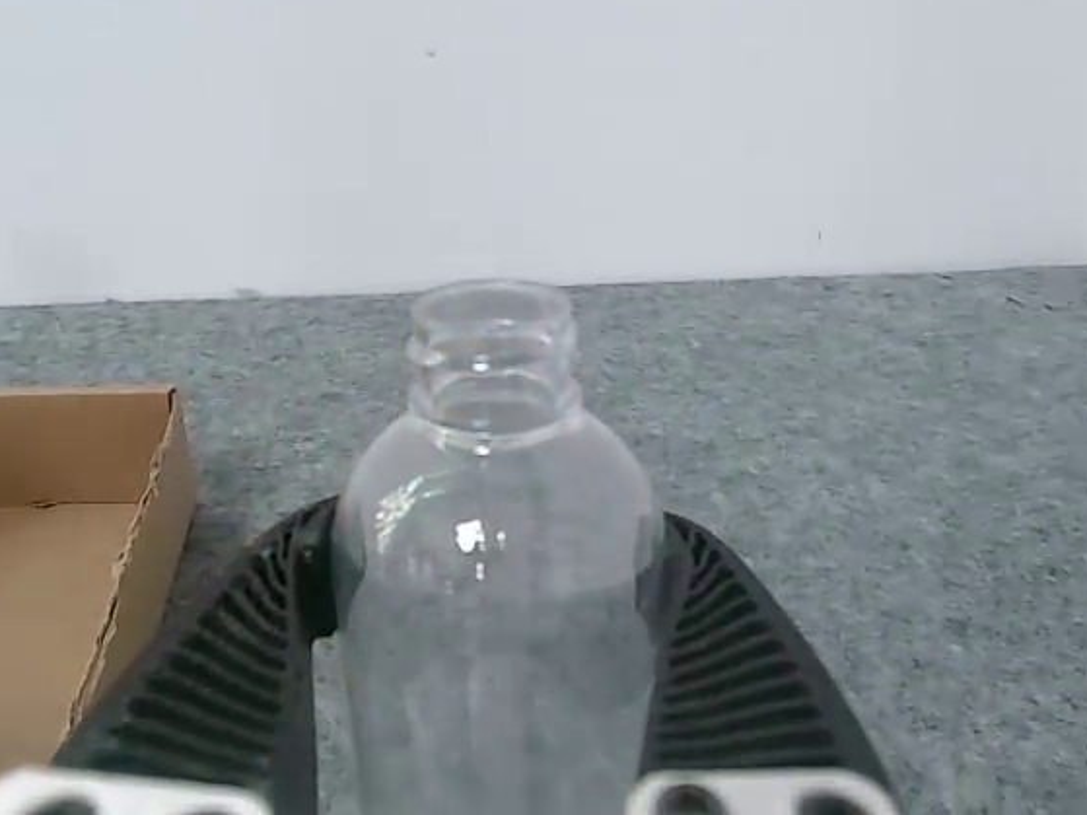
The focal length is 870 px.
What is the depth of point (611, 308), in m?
0.510
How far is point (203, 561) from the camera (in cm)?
33.2
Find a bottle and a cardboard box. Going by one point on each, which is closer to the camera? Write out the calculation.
Bottle: at (498, 531), depth ≈ 11.2 cm
Cardboard box: at (32, 512), depth ≈ 34.9 cm
Depths: 11.2 < 34.9
Closer to the camera: bottle
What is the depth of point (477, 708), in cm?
11.8
